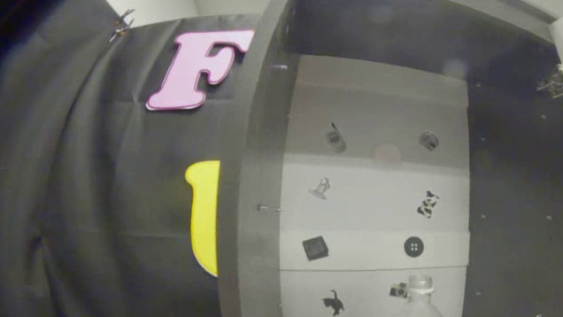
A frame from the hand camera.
**Looking at this photo, what's the depth of pixel (x=479, y=308)?
[a] 17.0 cm
[b] 34.5 cm**
b

**Looking at this photo, what's the depth of the grey cabinet at (x=249, y=243)?
[a] 21.3 cm
[b] 14.8 cm**
a

**Looking at this photo, what's the depth of pixel (x=536, y=169)?
[a] 28.1 cm
[b] 14.3 cm
[c] 109.2 cm
[d] 55.4 cm**
a

**Looking at this photo, what's the depth of pixel (x=182, y=150)?
[a] 120.9 cm
[b] 43.9 cm
[c] 72.8 cm**
c

**Looking at this photo, what's the depth of pixel (x=317, y=158)?
[a] 18.2 cm
[b] 83.5 cm
[c] 30.2 cm
[d] 50.2 cm**
d

**Looking at this photo, what's the depth of pixel (x=412, y=212)?
[a] 46.2 cm
[b] 22.9 cm
[c] 93.3 cm**
a

**Now find how far pixel (x=479, y=308) is from the grey cabinet at (x=249, y=243).
[a] 74.2 cm
[b] 194.8 cm
[c] 120.2 cm
[d] 45.8 cm**
d

